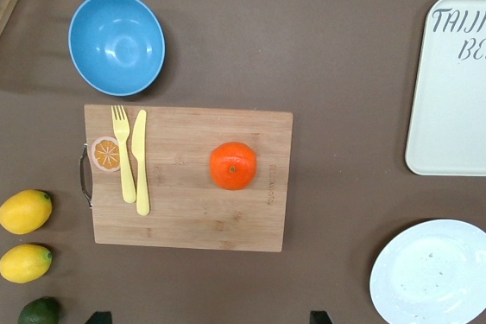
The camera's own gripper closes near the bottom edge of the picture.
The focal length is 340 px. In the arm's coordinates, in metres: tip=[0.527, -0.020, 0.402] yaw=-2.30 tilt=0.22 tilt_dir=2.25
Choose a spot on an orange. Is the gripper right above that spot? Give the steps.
Orange: pixel (233, 162)
Where the gripper would land: (233, 165)
Error right in the image ≈ 0.000 m
Error up in the image ≈ 0.005 m
Image right, in the arm's axes = (cos(yaw), sin(yaw)) = (cos(-2.30), sin(-2.30)) = (-0.666, -0.746)
Image up, in the arm's axes = (-sin(yaw), cos(yaw)) = (0.746, -0.666)
Move = error right × image right + error up × image up = 0.000 × (-0.666, -0.746) + 0.005 × (0.746, -0.666) = (0.004, -0.003) m
Target = tip + move = (0.527, -0.020) + (0.004, -0.003) = (0.531, -0.023) m
Distance to move = √(0.004² + (-0.003)²) = 0.005 m
Lined up (within 0.02 m)? 0.005 < 0.02, so yes
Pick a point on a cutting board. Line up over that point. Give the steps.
Cutting board: pixel (197, 214)
Where the gripper would land: (233, 165)
Error right in the image ≈ -0.065 m
Error up in the image ≈ -0.097 m
Image right, in the arm's axes = (cos(yaw), sin(yaw)) = (cos(-2.30), sin(-2.30)) = (-0.666, -0.746)
Image up, in the arm's axes = (-sin(yaw), cos(yaw)) = (0.746, -0.666)
Move = error right × image right + error up × image up = -0.065 × (-0.666, -0.746) + (-0.097) × (0.746, -0.666) = (-0.029, 0.113) m
Target = tip + move = (0.527, -0.020) + (-0.029, 0.113) = (0.498, 0.093) m
Distance to move = √((-0.029)² + 0.113²) = 0.117 m
Lined up already (within 0.02 m)? 0.117 ≥ 0.02, so no
